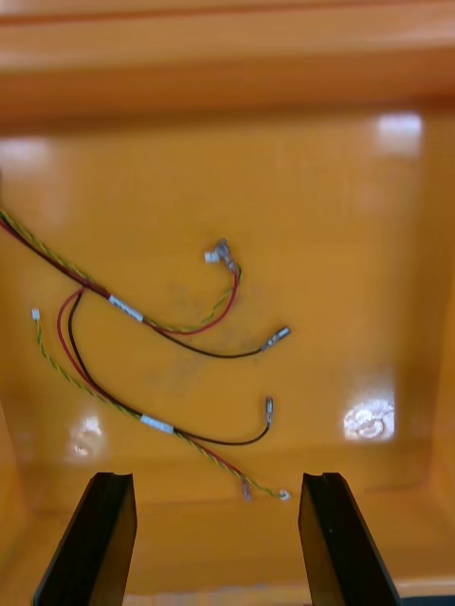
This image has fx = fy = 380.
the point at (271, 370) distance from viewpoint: 0.245 metres
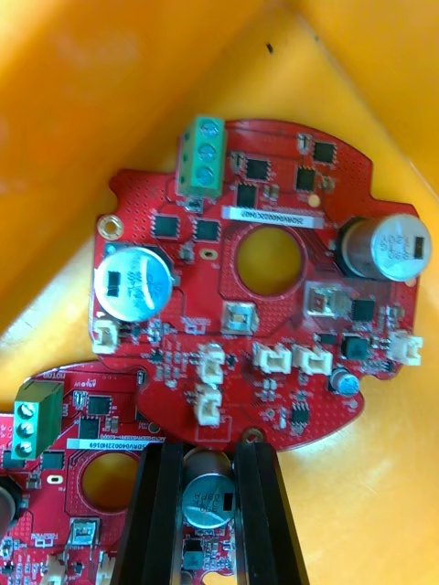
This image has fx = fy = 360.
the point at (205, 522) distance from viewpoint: 0.094 metres
